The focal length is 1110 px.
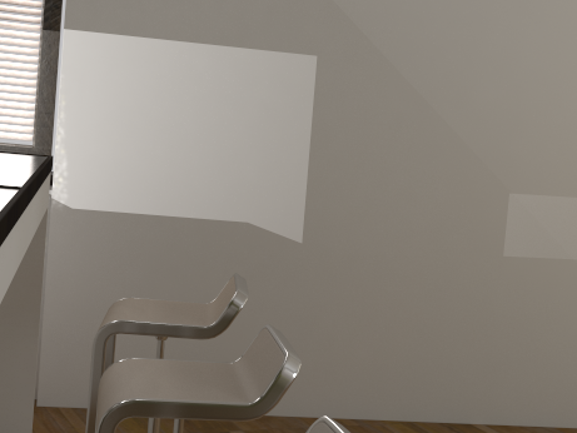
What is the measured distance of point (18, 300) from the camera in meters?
4.33

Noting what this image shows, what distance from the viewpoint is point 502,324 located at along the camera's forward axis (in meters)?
5.23

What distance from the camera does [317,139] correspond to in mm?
4994

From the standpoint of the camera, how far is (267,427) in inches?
193

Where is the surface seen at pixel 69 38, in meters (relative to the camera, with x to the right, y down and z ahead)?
(-0.93, -0.75, 4.78)

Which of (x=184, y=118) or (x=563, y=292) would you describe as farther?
(x=563, y=292)

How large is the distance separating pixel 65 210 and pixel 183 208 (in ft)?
1.65

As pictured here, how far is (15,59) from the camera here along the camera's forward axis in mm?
5039

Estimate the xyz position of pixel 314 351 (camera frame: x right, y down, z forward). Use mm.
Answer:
(122, 620, 5098)

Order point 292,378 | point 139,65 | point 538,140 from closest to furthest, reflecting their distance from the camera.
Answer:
point 292,378 < point 139,65 < point 538,140

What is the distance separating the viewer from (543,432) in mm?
5226

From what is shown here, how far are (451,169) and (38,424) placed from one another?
7.03ft

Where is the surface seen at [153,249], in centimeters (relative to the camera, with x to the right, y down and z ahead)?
(-59, 15, 493)

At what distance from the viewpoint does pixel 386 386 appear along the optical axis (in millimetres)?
5173

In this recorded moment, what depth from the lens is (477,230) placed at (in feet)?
16.9

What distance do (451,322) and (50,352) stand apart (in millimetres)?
1831

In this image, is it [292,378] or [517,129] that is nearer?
[292,378]

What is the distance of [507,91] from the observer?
5.11 metres

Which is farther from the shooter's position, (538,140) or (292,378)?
(538,140)

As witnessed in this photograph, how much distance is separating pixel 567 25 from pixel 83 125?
2.25 metres

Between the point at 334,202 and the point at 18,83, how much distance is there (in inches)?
59.6

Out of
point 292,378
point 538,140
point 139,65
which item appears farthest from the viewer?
point 538,140

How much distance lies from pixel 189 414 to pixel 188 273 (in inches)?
99.9
